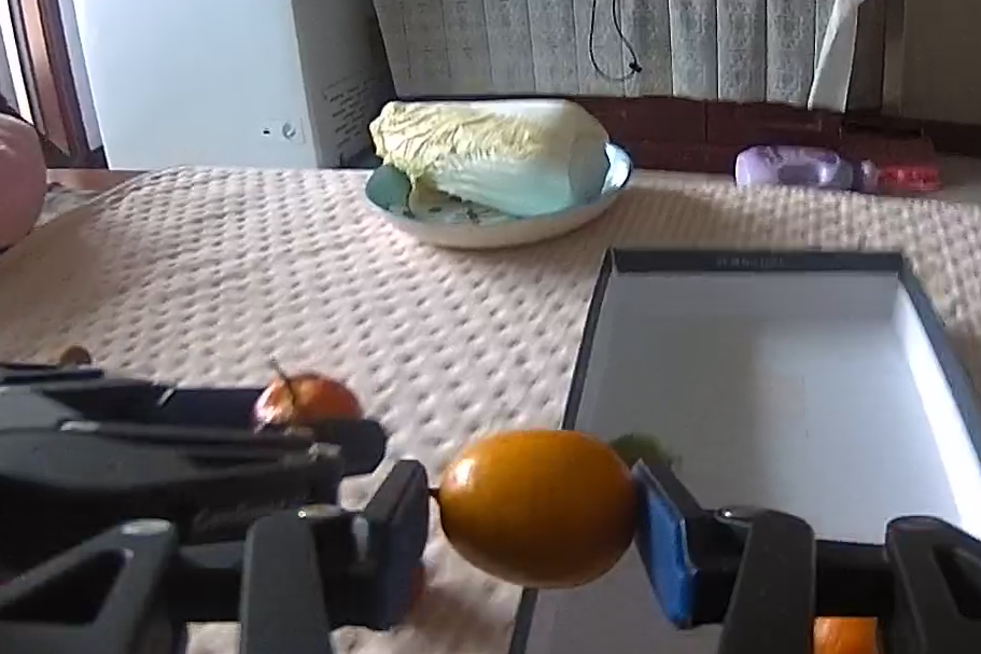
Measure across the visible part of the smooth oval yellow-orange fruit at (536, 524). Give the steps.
True size: about 2.6 cm
Edges: (536, 431), (536, 587)
Size in pixels = 587 - 431 = 156 px
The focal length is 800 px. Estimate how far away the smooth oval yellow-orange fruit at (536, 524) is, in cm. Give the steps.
Depth = focal length * true size / size in pixels = 800 * 2.6 / 156 = 13.3 cm
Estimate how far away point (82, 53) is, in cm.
222.9
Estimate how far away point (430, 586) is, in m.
0.295
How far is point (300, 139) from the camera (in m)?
2.035
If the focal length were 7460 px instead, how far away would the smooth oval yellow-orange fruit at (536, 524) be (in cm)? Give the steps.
Depth = focal length * true size / size in pixels = 7460 * 2.6 / 156 = 124.3 cm
